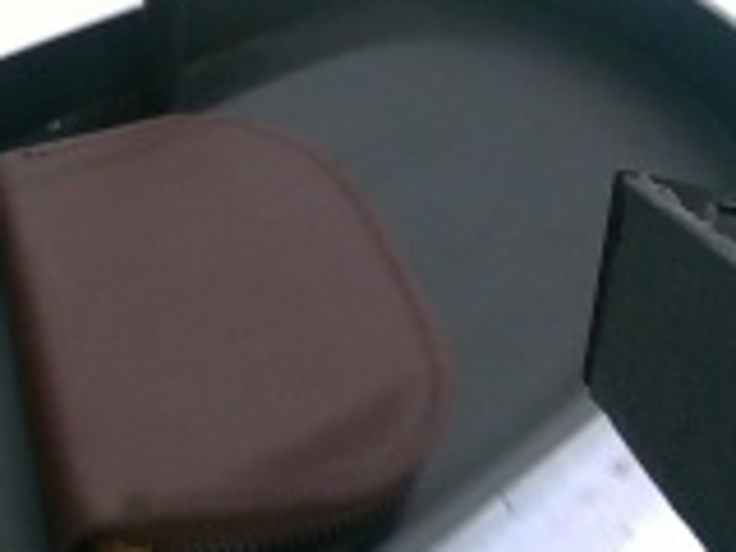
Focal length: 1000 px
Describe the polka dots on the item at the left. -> It has no polka dots; it's plain brown.
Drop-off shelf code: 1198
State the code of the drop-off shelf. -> The drop-off shelf code is 1198.
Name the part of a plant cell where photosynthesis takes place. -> The chloroplast
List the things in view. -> Brown zip case, dark tray, pale surface, dark panel
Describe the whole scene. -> A plain brown zip case with rounded corners sits at the left of a dark tray with a curved edge. A dark, flat-sided piece juts in from the right, and a pale surface shows beneath it. The picture is rather blurry.
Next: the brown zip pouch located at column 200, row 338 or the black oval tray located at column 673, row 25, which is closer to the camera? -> The brown zip pouch.
